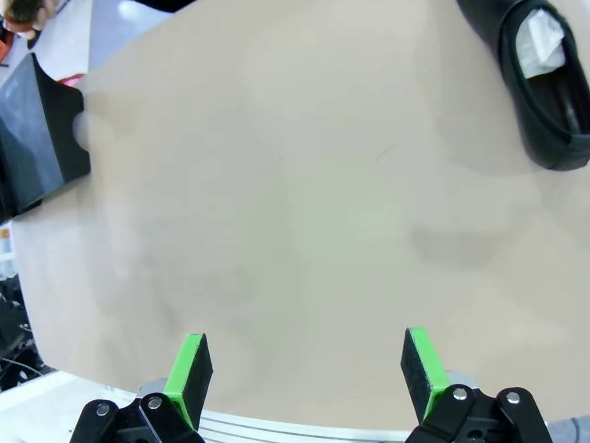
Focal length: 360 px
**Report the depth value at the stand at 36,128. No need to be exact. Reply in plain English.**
It's about 0.49 m away.

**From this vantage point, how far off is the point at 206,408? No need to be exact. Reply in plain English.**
The point at 206,408 sits about 0.49 m away.

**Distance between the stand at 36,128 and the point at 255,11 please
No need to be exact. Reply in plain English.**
About 0.41 m apart.

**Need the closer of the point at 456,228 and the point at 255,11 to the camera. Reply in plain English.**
The point at 456,228, by the look of it.

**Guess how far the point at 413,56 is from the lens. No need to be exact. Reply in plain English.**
Estimated at 0.33 m.

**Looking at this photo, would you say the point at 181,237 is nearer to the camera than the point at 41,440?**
yes

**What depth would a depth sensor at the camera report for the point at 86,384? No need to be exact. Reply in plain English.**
Around 1.59 m.

